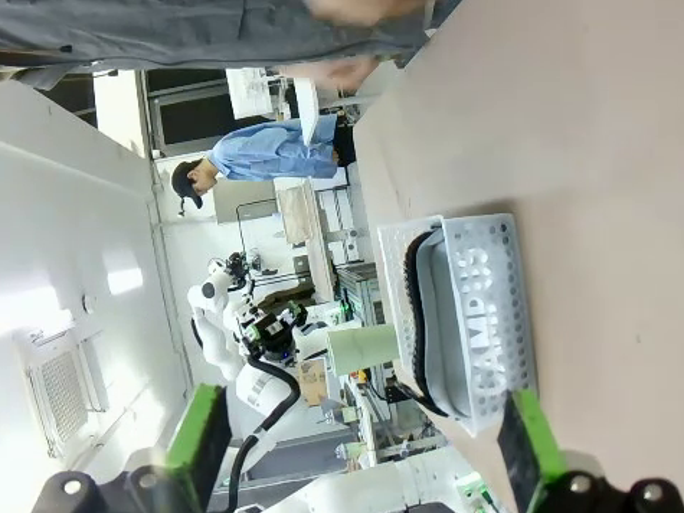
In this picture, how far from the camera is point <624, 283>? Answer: about 12.4 inches
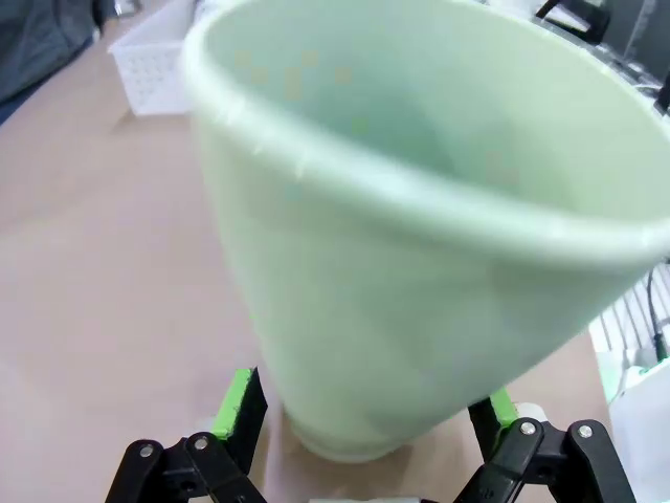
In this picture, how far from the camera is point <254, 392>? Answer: about 5.0 inches
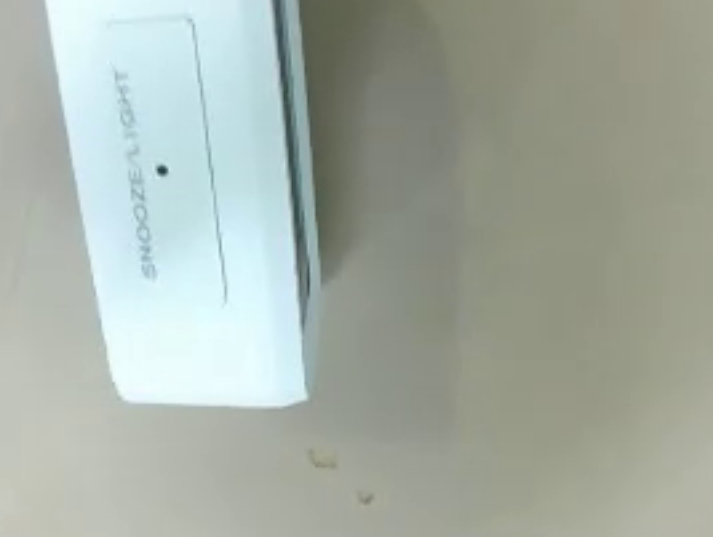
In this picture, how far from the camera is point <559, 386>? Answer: about 12.1 inches
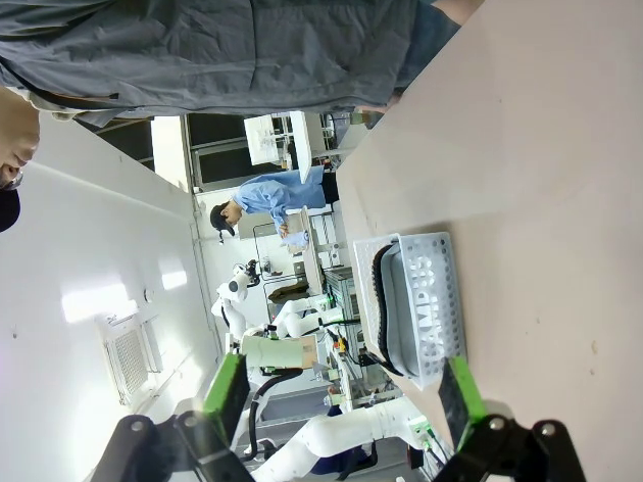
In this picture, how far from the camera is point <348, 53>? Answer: about 17.7 inches
